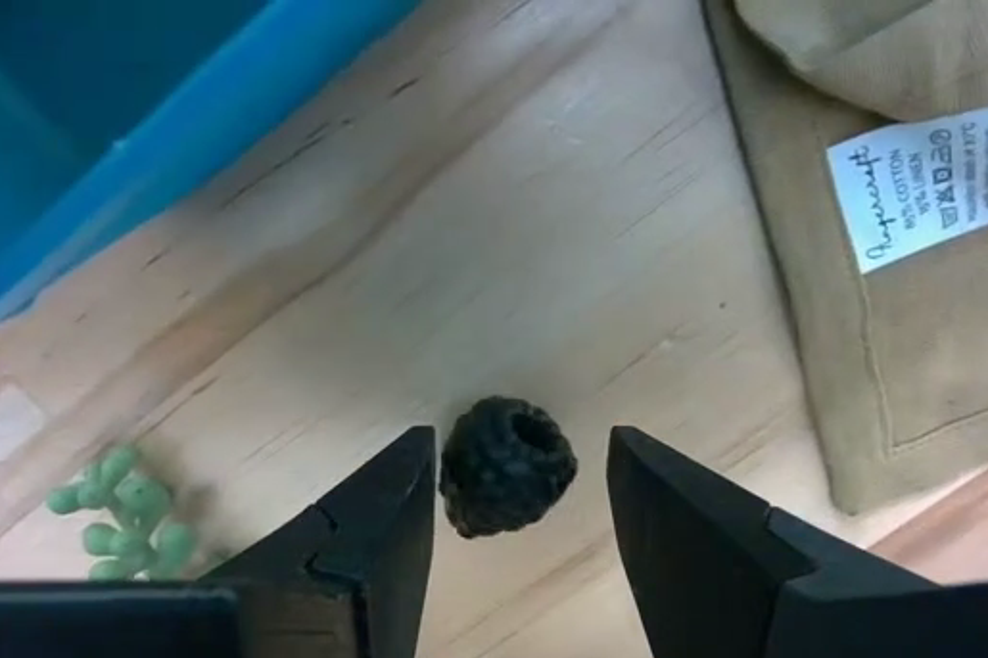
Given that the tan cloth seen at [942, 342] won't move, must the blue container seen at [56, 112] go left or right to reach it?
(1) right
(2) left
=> 1
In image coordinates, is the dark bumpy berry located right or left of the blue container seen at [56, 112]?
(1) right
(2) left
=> 1
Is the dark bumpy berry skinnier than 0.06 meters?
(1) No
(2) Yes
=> 2
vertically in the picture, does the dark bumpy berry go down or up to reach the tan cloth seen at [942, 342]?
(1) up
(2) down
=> 1
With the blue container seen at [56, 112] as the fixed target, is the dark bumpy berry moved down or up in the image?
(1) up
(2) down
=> 1
